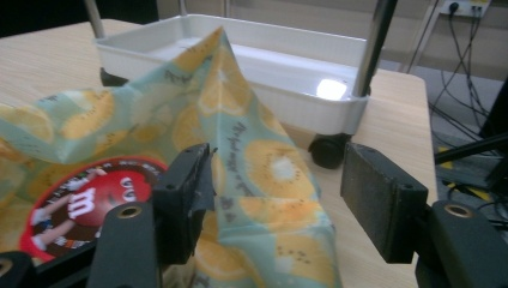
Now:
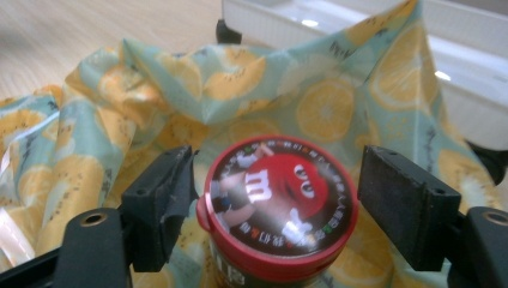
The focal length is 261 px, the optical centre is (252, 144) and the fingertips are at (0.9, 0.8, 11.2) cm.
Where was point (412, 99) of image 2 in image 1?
[217, 104]
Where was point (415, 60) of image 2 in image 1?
[218, 75]
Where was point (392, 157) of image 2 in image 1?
[183, 155]
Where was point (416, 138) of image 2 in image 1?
[218, 133]
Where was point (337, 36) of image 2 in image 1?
[167, 66]
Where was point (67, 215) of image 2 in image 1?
out of view
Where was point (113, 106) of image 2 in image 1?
out of view
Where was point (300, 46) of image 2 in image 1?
[139, 78]
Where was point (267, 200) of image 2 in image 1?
[88, 213]
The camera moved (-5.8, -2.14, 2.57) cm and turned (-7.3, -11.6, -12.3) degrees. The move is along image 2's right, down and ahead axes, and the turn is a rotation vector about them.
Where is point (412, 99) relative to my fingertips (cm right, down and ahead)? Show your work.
Same point in image 1: (217, 104)
Lens distortion: small
Corrected for the turn = (217, 104) rotated by (7.3, 11.6, 12.3) degrees = (283, 68)
Parallax in x = 283 - 412 = -129 px
Pixels from centre = 283 - 252 = 31 px
Depth = (focal length * move right - pixels from centre * move ahead) / parallax = (261 * (-5.8) - 31 * 2.57) / (-129) = (-1513.8 - 79.67) / (-129) = -1593.47 / (-129) = 12.4 cm
Right of the camera = (x - centre x) * depth / focal length = (412 - 252) * 12.4 / 261 = 7.6 cm
Down from the camera = (y - centre y) * depth / focal length = (99 - 144) * 12.4 / 261 = -2.1 cm
Offset = (right, down, depth) - fingertips = (7.6, -2.1, 12.4) - (0.9, 0.8, 11.2) = (6.7, -2.9, 1.2) cm
Is that point where the fingertips would close? no
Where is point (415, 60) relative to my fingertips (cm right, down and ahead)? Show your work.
Same point in image 1: (218, 75)
Lens distortion: small
Corrected for the turn = (218, 75) rotated by (7.3, 11.6, 12.3) degrees = (290, 38)
Parallax in x = 290 - 415 = -125 px
Pixels from centre = 290 - 252 = 38 px
Depth = (focal length * move right - pixels from centre * move ahead) / parallax = (261 * (-5.8) - 38 * 2.57) / (-125) = (-1513.8 - 97.66) / (-125) = -1611.46 / (-125) = 12.9 cm
Right of the camera = (x - centre x) * depth / focal length = (415 - 252) * 12.9 / 261 = 8.1 cm
Down from the camera = (y - centre y) * depth / focal length = (60 - 144) * 12.9 / 261 = -4.2 cm
Offset = (right, down, depth) - fingertips = (8.1, -4.2, 12.9) - (0.9, 0.8, 11.2) = (7.2, -5.0, 1.7) cm
Is that point where the fingertips would close? no
